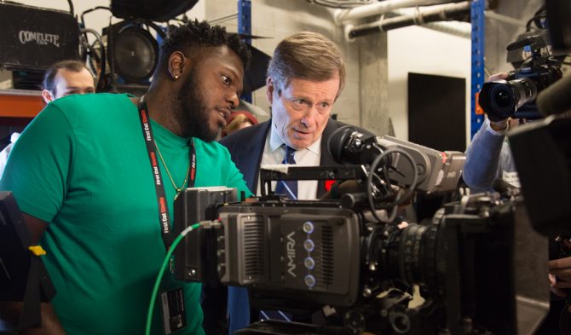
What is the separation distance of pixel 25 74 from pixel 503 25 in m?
4.21

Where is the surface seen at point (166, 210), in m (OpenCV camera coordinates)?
(-0.28, 0.10, 1.23)

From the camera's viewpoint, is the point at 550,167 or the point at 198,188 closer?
the point at 550,167

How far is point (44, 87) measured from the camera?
2391 millimetres

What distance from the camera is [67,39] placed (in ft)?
8.21

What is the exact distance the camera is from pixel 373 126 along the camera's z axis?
224 inches

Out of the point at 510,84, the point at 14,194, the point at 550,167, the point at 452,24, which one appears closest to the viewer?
the point at 550,167

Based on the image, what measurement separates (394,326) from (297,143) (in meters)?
0.80

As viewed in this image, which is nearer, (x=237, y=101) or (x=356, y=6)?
(x=237, y=101)

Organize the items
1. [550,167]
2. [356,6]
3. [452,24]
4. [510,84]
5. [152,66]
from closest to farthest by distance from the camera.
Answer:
1. [550,167]
2. [510,84]
3. [152,66]
4. [356,6]
5. [452,24]

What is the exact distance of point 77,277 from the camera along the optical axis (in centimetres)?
114

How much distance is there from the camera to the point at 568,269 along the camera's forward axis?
1.30 m

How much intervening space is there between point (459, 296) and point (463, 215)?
0.13 metres

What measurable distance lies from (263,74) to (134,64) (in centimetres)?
84

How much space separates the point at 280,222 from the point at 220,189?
19 cm

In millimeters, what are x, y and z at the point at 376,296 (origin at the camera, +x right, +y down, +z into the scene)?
(167, 237, 959)

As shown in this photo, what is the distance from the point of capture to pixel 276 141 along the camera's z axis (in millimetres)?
1653

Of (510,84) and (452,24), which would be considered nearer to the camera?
(510,84)

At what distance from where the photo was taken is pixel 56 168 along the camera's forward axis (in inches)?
43.9

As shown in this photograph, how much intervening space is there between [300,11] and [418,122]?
212 cm

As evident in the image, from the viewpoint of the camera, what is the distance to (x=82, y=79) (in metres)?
2.43

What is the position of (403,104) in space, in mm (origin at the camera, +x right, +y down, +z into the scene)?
(1367, -730, 6043)

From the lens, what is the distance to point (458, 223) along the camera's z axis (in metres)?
0.82
